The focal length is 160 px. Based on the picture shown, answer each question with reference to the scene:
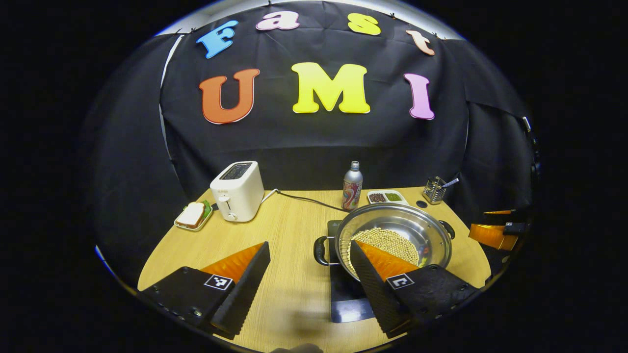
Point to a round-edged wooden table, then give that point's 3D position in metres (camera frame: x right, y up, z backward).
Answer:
(295, 235), at (-0.047, -0.165, -0.384)

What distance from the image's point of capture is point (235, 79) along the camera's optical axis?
1.450 ft

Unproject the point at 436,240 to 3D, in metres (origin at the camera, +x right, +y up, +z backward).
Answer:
(0.288, -0.162, -0.255)

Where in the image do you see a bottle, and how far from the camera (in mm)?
(352, 185), 444 mm

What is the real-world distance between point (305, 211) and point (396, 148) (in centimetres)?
50.0

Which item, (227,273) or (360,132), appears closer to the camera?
(227,273)

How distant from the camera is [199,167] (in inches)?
24.18

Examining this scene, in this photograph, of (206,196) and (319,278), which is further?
(206,196)

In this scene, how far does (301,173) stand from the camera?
661 mm

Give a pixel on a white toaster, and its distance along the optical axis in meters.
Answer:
(237,190), 0.381 meters

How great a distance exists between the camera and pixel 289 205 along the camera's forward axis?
0.51 metres

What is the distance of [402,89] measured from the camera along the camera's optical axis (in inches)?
19.23

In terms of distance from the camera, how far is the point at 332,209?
49.8 cm

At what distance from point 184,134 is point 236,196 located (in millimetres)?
509

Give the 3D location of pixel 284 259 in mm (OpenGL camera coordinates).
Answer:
(-65, -206, -308)

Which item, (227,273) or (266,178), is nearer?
(227,273)

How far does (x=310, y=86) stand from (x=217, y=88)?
0.39 meters

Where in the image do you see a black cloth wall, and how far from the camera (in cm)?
(314,142), 60.0 cm

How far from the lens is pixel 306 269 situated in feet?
0.93

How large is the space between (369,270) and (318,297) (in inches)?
9.00

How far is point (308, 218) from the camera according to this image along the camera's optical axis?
0.45 meters

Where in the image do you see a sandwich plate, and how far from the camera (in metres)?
[195, 215], 0.398 metres
